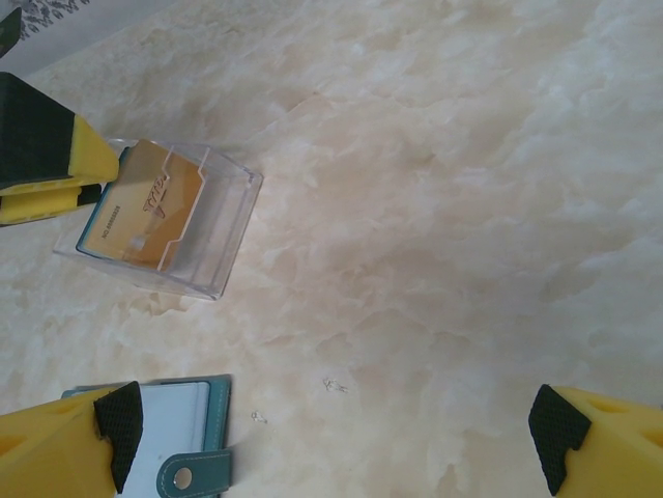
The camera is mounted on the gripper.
Query: Report the depth value at the spot at column 521, row 399. Answer in cm.
Result: Roughly 19.1 centimeters
Query: Does the camera see the spot at column 427, row 346 from a shorter distance than the spot at column 414, row 193?
Result: Yes
Query: Work out how much farther the spot at column 139, row 215 lies from the camera than the spot at column 289, row 370 does. Answer in cm.
Result: Roughly 5.0 centimeters
Query: The spot at column 576, row 180 to the spot at column 521, row 399, how far? Answer in cm.
Result: Roughly 12.1 centimeters
Query: Now find how far the spot at column 289, row 370 is from the spot at column 414, row 193. Answer in cm.
Result: Roughly 13.6 centimeters
Query: Tell me which of the spot at column 162, row 361 and the spot at column 576, row 180 sits nearer to the lens.
Result: The spot at column 576, row 180
Query: Say how far the spot at column 427, row 346 is from the spot at column 139, row 215. Answer in cm.
Result: Roughly 22.3 centimeters
